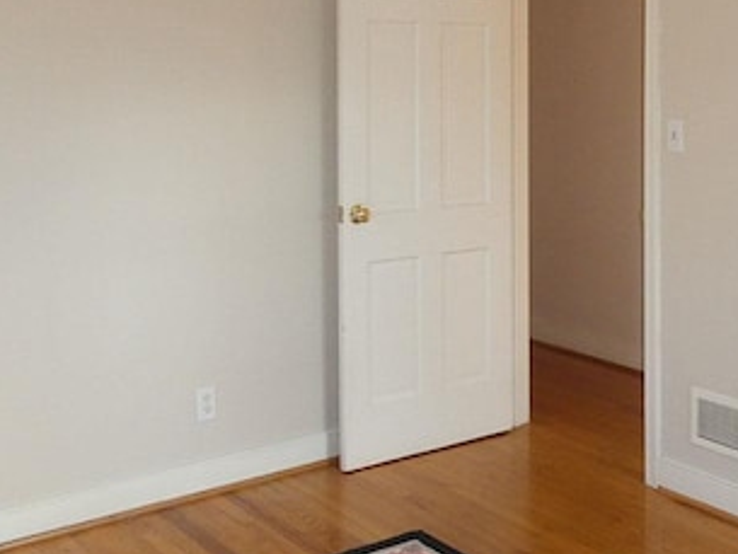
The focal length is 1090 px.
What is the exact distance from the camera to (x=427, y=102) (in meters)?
4.16

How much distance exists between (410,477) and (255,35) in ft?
5.61

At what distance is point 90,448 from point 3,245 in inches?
29.5

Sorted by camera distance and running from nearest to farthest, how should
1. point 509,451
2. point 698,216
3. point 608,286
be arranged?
point 698,216 → point 509,451 → point 608,286

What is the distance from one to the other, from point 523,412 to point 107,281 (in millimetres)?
1871

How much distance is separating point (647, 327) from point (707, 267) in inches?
14.6

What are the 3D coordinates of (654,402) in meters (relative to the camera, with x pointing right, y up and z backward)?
(1.03, -0.45, -3.91)

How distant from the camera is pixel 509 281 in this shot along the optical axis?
451cm

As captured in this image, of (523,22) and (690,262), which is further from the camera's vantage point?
(523,22)

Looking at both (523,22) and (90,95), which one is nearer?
(90,95)

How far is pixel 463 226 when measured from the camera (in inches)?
170

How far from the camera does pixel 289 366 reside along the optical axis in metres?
4.22

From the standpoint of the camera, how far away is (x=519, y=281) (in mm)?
4559

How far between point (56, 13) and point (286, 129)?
906 mm

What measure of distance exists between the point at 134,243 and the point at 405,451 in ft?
4.31

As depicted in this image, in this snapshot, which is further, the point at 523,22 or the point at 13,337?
the point at 523,22

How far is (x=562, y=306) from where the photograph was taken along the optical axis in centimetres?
602

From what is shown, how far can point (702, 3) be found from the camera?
3.51 meters

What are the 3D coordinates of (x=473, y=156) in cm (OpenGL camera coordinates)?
(41, 48, -431)

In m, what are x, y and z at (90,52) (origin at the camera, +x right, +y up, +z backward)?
(-0.90, 0.74, -3.63)

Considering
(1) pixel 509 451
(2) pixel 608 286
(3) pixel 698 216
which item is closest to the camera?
(3) pixel 698 216

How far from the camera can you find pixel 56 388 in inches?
148

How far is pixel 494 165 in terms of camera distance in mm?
4381
